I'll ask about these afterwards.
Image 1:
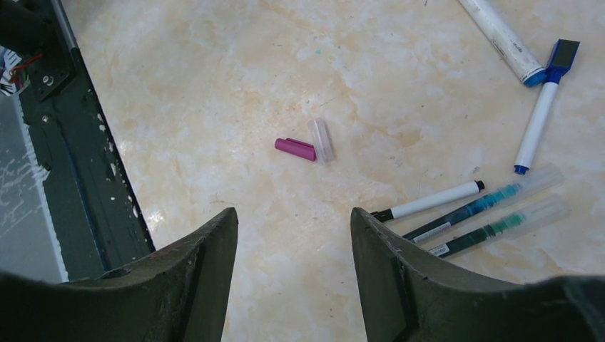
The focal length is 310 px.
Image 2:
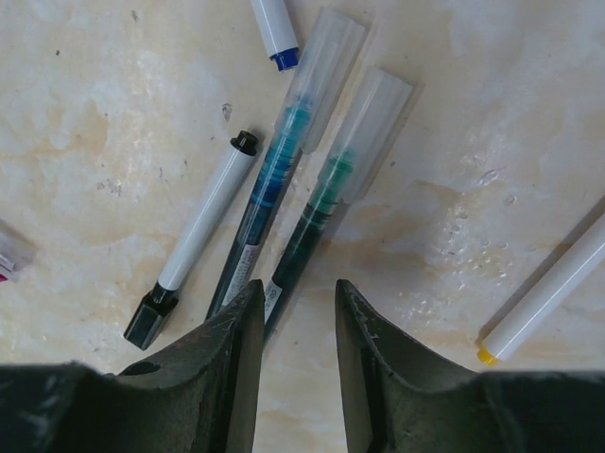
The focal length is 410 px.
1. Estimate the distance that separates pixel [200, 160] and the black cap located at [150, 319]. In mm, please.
69mm.
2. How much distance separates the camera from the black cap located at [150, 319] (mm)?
169mm.
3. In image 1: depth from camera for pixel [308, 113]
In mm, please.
297mm.
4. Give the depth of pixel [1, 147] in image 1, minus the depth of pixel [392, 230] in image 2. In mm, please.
291mm.
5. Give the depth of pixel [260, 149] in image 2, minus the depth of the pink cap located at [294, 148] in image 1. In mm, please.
-138mm.
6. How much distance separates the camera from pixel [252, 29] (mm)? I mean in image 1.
335mm.
